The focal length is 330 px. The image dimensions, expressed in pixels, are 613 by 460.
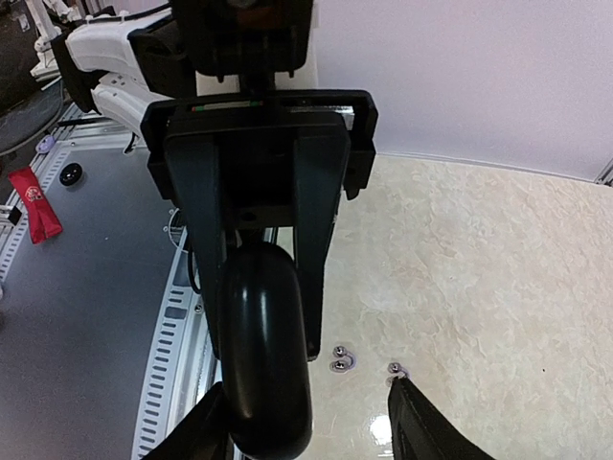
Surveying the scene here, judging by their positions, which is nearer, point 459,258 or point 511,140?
point 459,258

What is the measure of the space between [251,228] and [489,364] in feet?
1.133

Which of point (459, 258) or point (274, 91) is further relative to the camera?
point (459, 258)

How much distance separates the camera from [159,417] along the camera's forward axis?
0.990ft

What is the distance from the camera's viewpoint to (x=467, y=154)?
555 mm

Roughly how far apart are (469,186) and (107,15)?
21.98 inches

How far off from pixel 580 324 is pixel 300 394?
493mm

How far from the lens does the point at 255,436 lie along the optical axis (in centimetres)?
7.4

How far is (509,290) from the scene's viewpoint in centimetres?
38.5

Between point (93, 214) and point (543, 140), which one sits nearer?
point (93, 214)

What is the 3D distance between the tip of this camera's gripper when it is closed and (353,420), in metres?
0.268

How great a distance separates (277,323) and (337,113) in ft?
0.275

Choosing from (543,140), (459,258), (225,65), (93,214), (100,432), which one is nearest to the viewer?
(225,65)

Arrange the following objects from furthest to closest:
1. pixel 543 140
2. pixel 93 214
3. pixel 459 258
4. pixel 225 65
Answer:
pixel 543 140
pixel 93 214
pixel 459 258
pixel 225 65

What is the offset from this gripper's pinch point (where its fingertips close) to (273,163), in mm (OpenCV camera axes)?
(-15, -78, 34)

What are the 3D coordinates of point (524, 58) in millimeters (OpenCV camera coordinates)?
(333, -261, 379)

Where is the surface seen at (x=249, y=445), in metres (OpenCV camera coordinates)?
(-0.016, 0.059, 0.075)

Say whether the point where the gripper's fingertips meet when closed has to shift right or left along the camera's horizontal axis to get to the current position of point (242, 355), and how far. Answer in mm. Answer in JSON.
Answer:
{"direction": "left", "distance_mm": 18}

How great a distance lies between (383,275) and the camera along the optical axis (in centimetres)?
40.2

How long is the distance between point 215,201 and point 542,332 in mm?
450

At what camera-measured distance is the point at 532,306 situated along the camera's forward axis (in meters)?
0.371

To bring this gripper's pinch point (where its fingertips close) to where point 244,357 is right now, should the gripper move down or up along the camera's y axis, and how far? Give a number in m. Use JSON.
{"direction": "up", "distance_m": 0.020}

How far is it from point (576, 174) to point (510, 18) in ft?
1.372

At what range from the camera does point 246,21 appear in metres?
0.071

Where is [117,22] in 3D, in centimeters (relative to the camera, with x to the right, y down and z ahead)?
(-18.1, -19.6, 23.1)

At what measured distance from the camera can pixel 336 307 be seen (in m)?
0.381

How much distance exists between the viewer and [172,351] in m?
0.346
